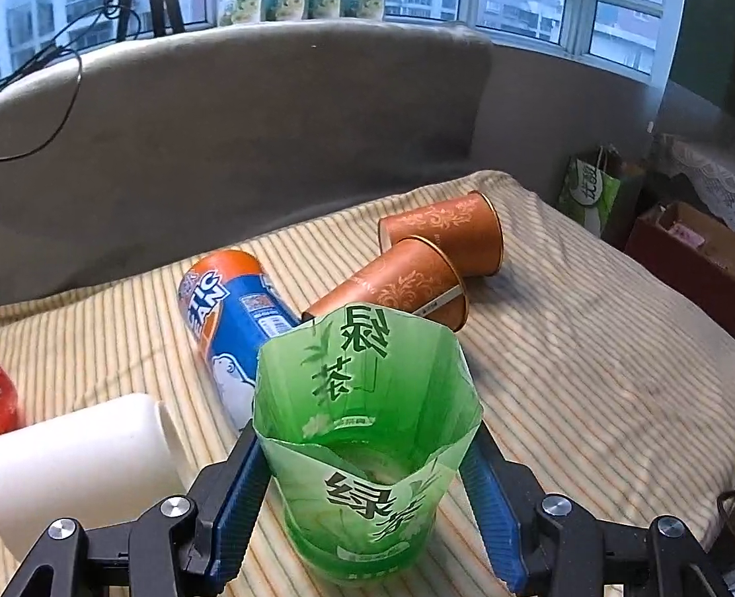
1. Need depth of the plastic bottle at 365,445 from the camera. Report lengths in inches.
5.7 inches
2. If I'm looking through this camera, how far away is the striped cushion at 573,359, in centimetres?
26.7 centimetres
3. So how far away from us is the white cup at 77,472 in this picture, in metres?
0.123 metres
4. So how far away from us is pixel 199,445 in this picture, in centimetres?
20.9 centimetres
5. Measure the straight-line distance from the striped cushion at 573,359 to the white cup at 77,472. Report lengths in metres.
0.306 metres
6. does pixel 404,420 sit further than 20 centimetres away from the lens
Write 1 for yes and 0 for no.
0
